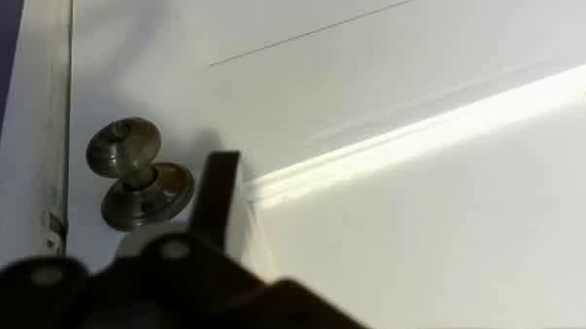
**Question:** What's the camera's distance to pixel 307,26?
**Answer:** 684 mm

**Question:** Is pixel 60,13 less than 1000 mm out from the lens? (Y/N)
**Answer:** Y

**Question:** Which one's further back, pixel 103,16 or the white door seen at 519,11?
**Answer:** pixel 103,16

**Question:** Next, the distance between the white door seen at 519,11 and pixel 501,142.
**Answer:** 163 mm

